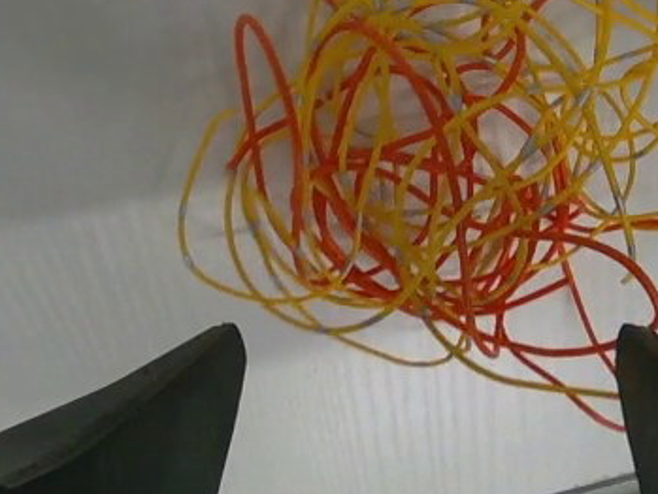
Question: Work out how far the point at [29, 10] is from the camera's viewpoint. In mm, please. Roughly is fine.
Answer: 167 mm

Question: the point at [451, 444] further than 400 mm from cam
(yes/no)
Answer: No

Question: Estimate depth: the point at [313, 338]. In mm, please. Roughly is fine.
Answer: 215 mm

Question: Depth of the point at [376, 134] from the viewer in mm? Roughly is fine.
Answer: 183 mm

Question: Can you tell how far the point at [653, 289] is from the camera in mm? Roughly is fine.
Answer: 214 mm

Question: Is the point at [59, 195] out past 100 mm from the camera? (yes/no)
Answer: Yes

Question: Report the depth value at the point at [545, 78]. In mm, please. Roughly is fine.
Answer: 181 mm

Question: How far do you reckon the point at [313, 338] is from the point at [451, 444] in mm? Roughly is fine.
Answer: 65 mm

